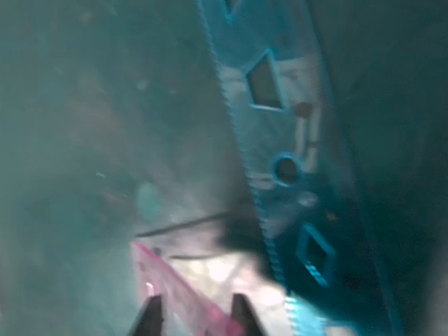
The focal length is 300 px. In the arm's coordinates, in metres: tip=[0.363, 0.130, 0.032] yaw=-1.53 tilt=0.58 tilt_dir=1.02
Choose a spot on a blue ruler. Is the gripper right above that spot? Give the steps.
Blue ruler: pixel (269, 65)
Going straight down, the gripper lands at: (229, 280)
Error right in the picture: about 0.013 m
Error up in the picture: about 0.073 m
Picture right, in the arm's axes = (cos(yaw), sin(yaw)) = (cos(-1.53), sin(-1.53)) = (0.041, -0.999)
Picture up, in the arm's axes = (-sin(yaw), cos(yaw)) = (0.999, 0.041)
Move = error right * picture right + error up * picture up = 0.013 * (0.041, -0.999) + 0.073 * (0.999, 0.041) = (0.073, -0.010) m
Goal = tip + move = (0.363, 0.130) + (0.073, -0.010) = (0.436, 0.120) m
Length of the move = sqrt(0.073^2 + (-0.010)^2) = 0.074 m
Lined up (within 0.02 m)? 0.074 >= 0.02, so no
